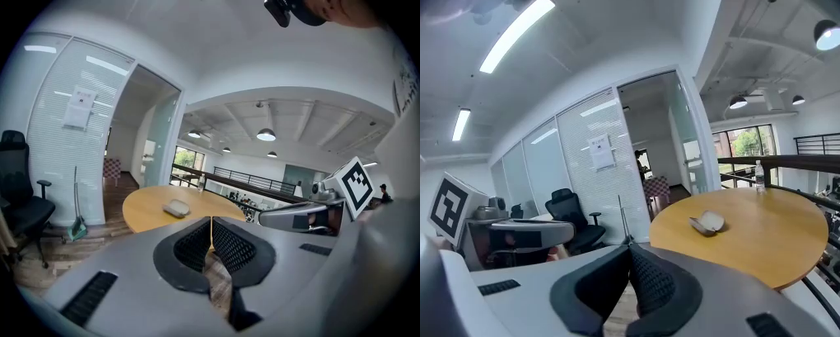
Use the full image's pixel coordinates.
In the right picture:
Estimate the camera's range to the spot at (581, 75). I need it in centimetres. 174.8 centimetres
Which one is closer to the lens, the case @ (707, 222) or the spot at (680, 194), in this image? the case @ (707, 222)
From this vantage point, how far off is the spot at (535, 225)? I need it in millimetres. 119 millimetres
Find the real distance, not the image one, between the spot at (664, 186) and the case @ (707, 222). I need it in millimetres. 2573 millimetres
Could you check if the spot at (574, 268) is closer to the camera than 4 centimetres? no
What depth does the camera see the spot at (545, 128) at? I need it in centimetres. 198.5 centimetres
